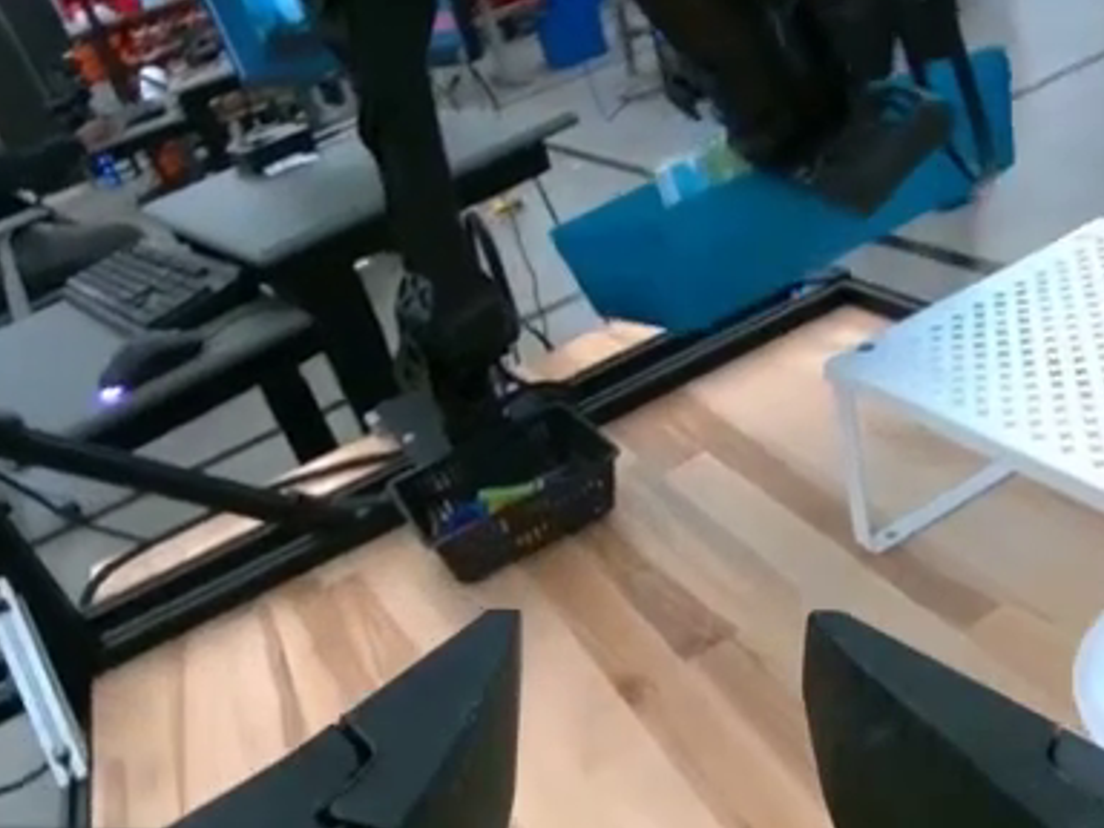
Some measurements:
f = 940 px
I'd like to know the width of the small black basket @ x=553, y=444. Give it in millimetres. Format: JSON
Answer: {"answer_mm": 156}
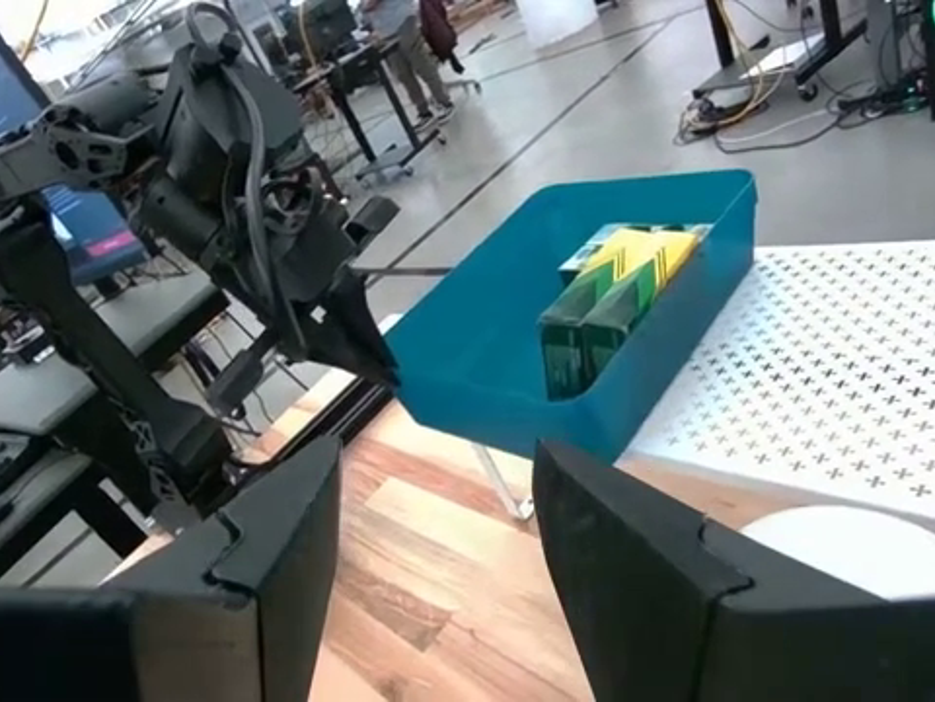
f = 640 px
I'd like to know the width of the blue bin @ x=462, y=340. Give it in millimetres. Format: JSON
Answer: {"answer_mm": 273}
